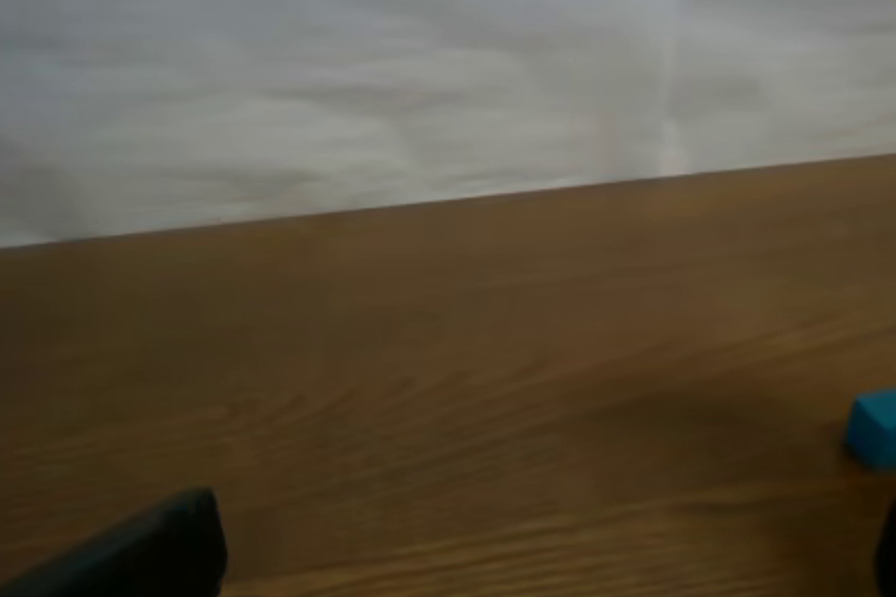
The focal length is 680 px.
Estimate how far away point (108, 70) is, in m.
0.533
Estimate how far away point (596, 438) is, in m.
0.361
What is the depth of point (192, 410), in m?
0.387
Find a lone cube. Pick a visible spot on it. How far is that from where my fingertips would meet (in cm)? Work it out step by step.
Where the fingertips would meet: pixel (544, 537), depth ≈ 9.6 cm
Lone cube: pixel (888, 427), depth ≈ 32.5 cm
Forward = object depth − fingertip depth = 32.5 − 9.6 = 22.9 cm
Right of the fingertips ≈ 16.6 cm
Down from the fingertips ≈ 3.3 cm
Total distance = √(forward² + right² + down²) = √(22.9² + 16.6² + 3.3²) = 28.5 cm
